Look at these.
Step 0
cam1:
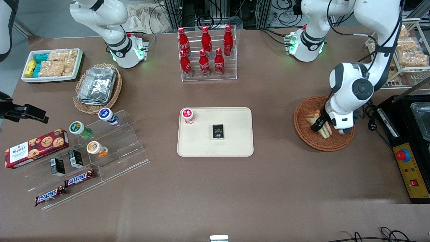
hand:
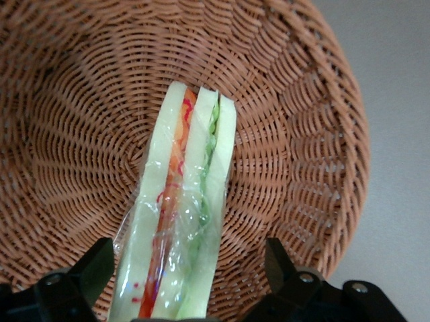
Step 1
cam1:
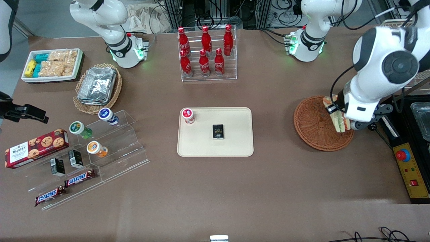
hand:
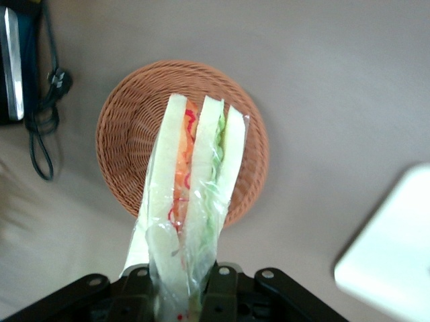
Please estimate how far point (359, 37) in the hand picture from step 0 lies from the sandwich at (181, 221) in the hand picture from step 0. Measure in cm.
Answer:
19.2 cm or so.
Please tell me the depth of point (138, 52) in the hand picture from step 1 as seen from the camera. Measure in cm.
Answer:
I'd estimate 44.7 cm.
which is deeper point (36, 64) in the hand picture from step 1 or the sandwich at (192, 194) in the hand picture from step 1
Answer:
The more distant is point (36, 64) in the hand picture from step 1.
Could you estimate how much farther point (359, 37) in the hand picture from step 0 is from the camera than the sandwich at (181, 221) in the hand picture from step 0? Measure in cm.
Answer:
It's 6.0 cm deeper.
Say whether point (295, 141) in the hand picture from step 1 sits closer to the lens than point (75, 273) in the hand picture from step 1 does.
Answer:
Yes
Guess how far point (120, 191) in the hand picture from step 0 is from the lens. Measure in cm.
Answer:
Estimated at 22.4 cm.
